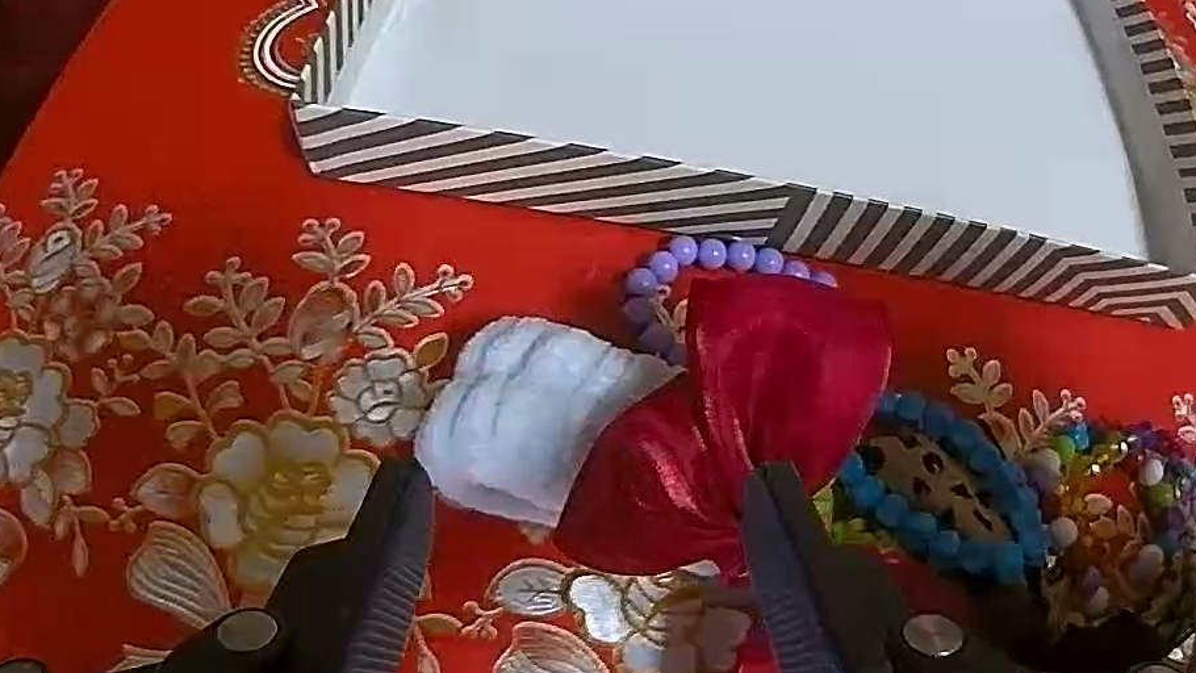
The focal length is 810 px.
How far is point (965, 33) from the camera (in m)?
0.32
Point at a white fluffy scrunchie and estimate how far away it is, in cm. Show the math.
Location: (514, 417)
Endpoints: (455, 506), (591, 332)
Apparent size = √((591 − 455)² + (506 − 332)²) = 221 px
Actual size ≈ 5.3 cm
Depth = focal length × actual size ÷ apparent size = 810 × 5.3 ÷ 221 = 19.4 cm
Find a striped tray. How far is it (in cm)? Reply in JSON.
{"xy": [540, 172], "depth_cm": 23.0}
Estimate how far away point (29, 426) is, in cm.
20.2
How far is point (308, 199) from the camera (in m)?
0.25
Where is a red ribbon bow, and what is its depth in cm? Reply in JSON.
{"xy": [780, 373], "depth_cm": 16.9}
